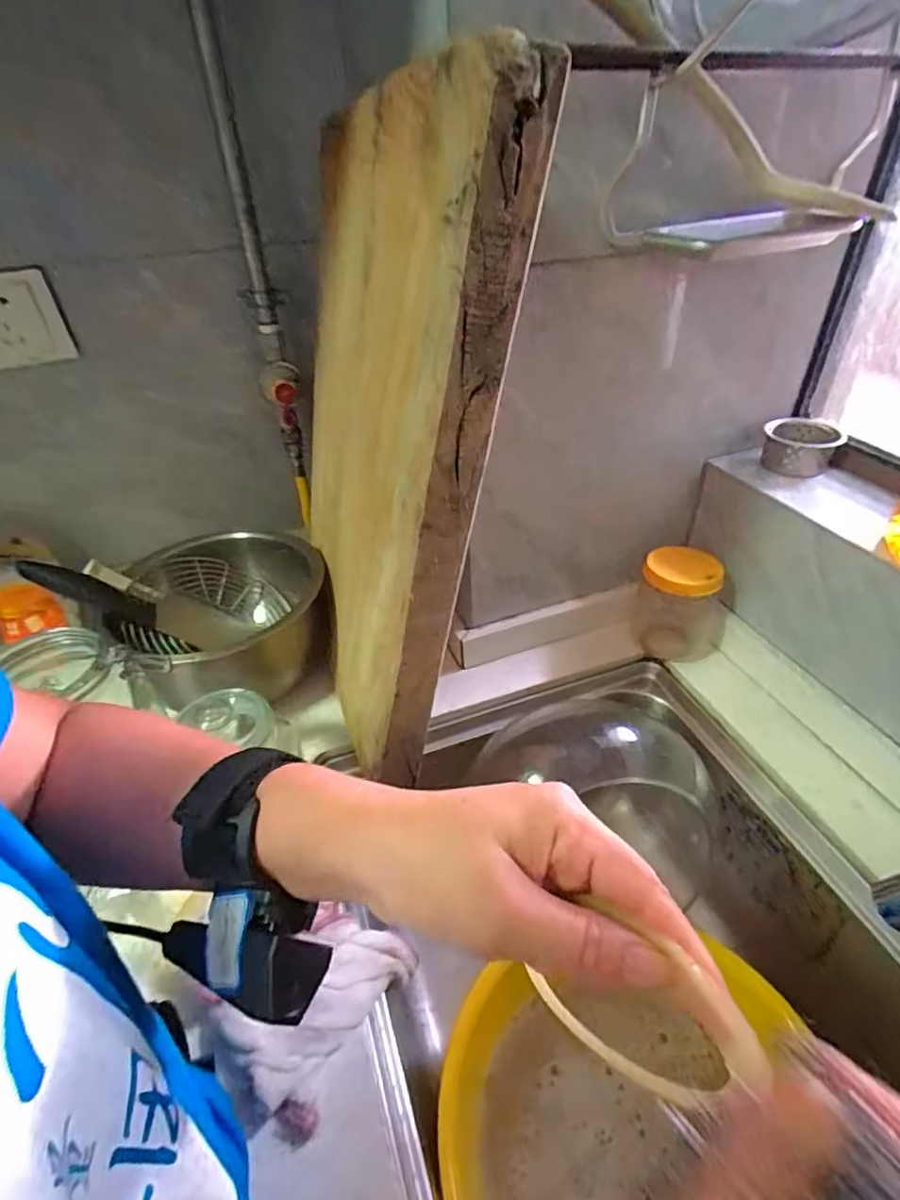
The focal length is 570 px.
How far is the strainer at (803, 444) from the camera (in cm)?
60.8
